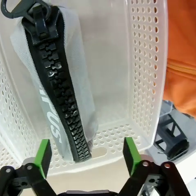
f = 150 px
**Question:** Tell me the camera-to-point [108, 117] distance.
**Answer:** 28 centimeters, roughly.

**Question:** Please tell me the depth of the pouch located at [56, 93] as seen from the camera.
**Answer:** The depth is 12 centimeters.

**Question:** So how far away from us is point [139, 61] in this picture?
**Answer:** Its depth is about 21 centimeters.

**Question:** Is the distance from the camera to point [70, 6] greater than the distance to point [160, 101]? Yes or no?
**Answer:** No

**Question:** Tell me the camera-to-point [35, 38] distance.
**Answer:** I'd estimate 10 centimeters.

